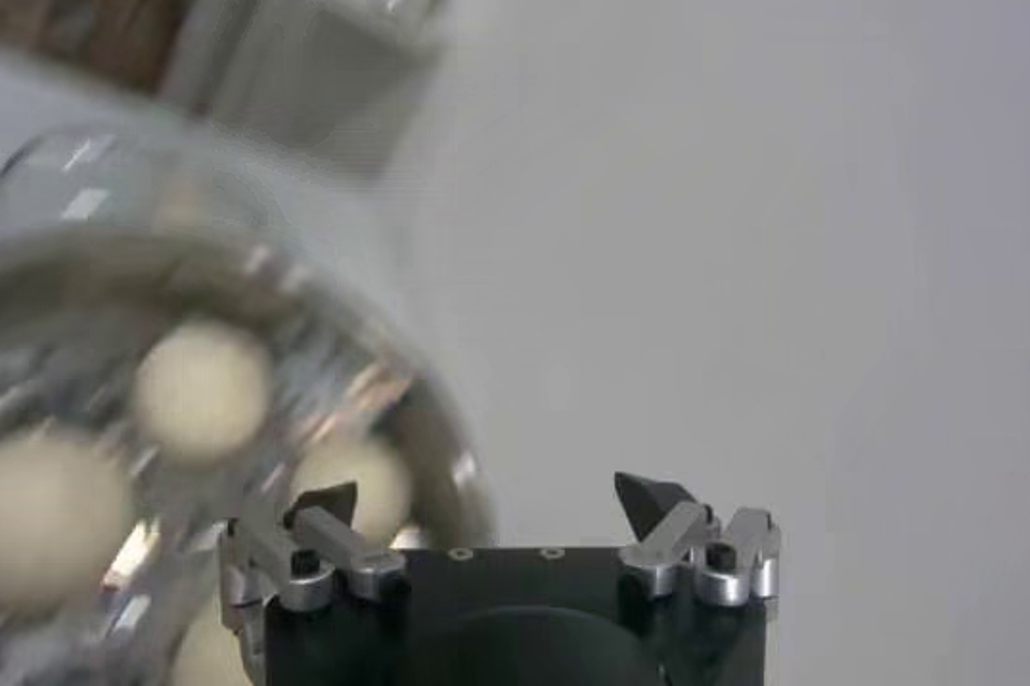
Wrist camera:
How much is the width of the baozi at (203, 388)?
I'd put it at 7.3 cm.

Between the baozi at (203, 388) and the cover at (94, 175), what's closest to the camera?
Going with the baozi.

